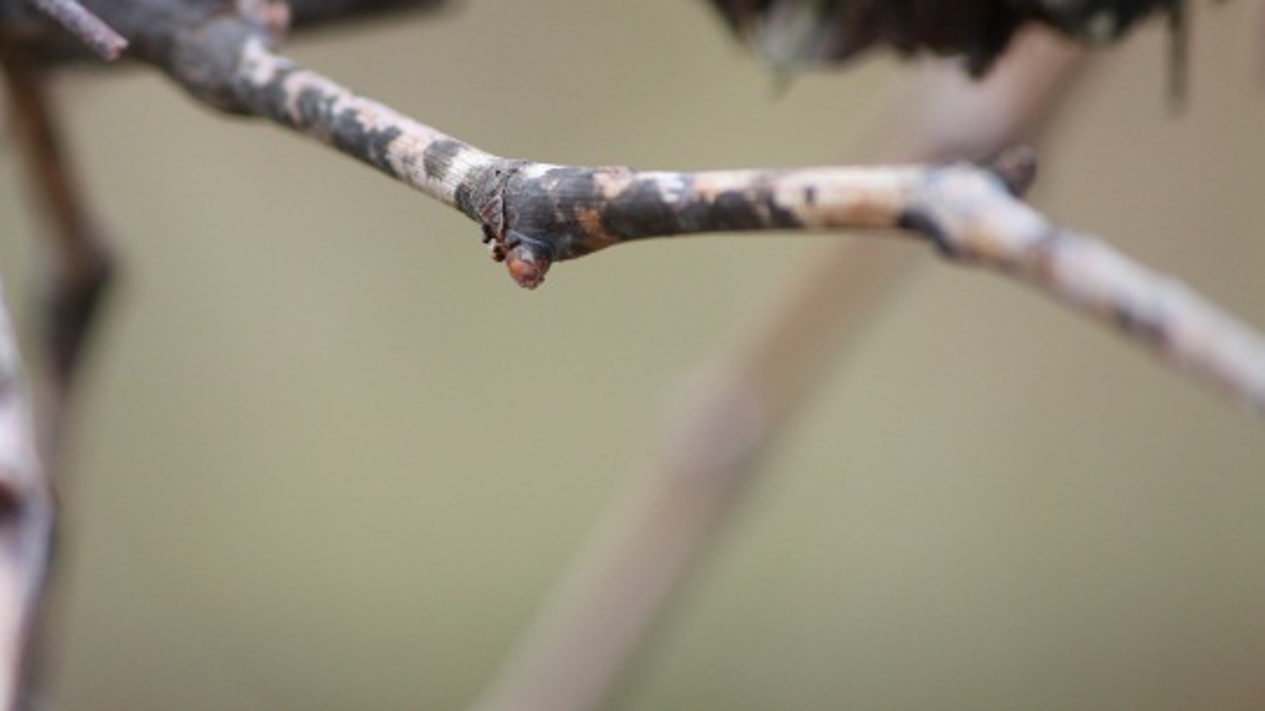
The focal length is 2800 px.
Along the camera's viewing axis, the knot on branch at 510,239 is 33.0 cm out.
Pixel 5,436 and the knot on branch at 510,239 sit about 7.2 cm from each other.
The depth of pixel 5,436 is 28.3 cm.
